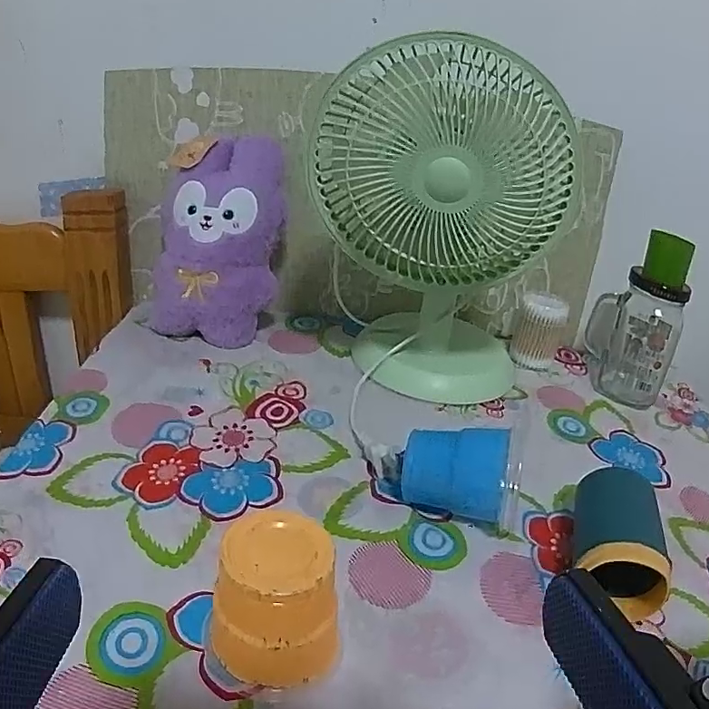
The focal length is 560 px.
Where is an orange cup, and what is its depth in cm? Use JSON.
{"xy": [274, 603], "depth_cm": 23.3}
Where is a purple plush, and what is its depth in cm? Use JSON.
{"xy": [223, 210], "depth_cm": 54.4}
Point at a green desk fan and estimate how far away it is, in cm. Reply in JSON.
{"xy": [440, 161], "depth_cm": 37.3}
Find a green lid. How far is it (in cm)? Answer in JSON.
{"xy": [666, 259], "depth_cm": 47.4}
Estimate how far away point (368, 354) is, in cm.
56.9
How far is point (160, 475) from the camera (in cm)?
41.0
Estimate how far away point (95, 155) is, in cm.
59.1
